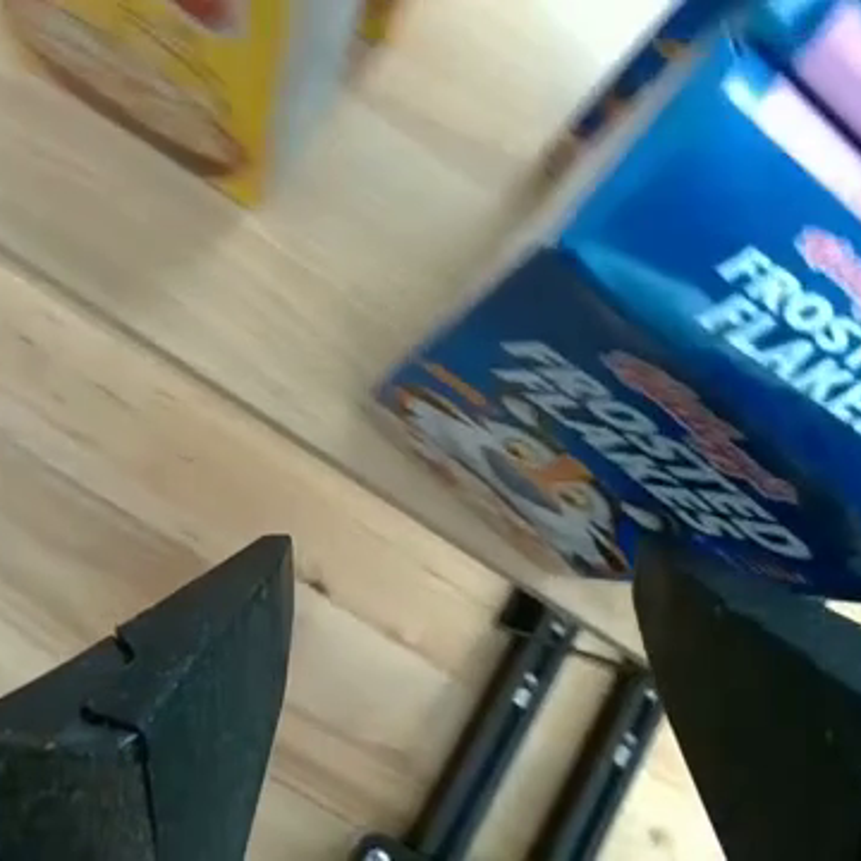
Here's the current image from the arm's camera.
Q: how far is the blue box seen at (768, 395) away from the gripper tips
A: The distance from the fingertips to the blue box seen at (768, 395) is 1.7 in.
